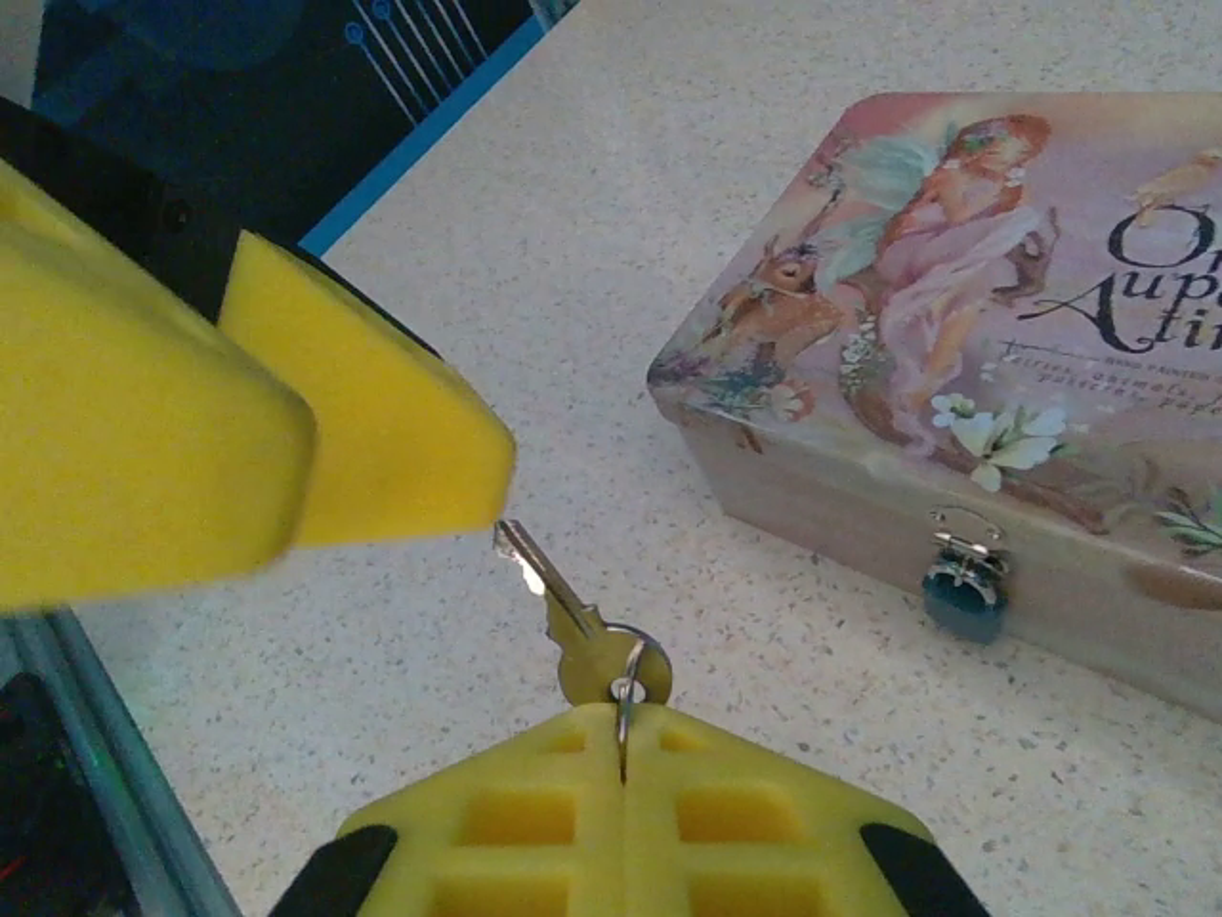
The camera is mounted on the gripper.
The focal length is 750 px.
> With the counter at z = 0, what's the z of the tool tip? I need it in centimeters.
18.8 centimetres.
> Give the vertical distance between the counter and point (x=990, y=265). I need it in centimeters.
8.5 centimetres.
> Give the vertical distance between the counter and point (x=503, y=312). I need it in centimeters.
0.0 centimetres.
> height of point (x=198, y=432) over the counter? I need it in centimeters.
25.0 centimetres.
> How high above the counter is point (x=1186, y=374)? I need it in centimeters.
8.4 centimetres.
